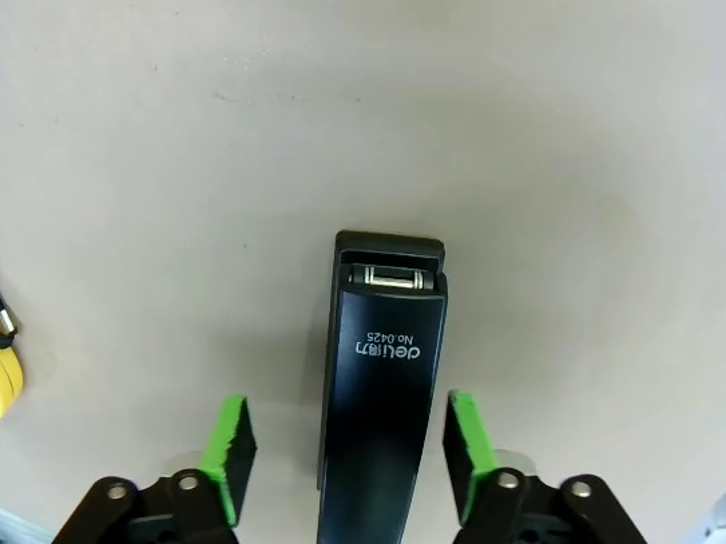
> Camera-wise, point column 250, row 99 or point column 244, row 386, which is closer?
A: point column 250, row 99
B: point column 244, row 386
A: point column 250, row 99
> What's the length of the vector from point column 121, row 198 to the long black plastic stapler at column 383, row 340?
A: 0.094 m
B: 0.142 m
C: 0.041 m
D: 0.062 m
A: 0.094 m
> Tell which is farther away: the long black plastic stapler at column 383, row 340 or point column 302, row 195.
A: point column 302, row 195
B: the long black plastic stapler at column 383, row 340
A: point column 302, row 195
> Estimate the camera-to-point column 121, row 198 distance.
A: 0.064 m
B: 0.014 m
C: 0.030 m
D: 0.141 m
D: 0.141 m
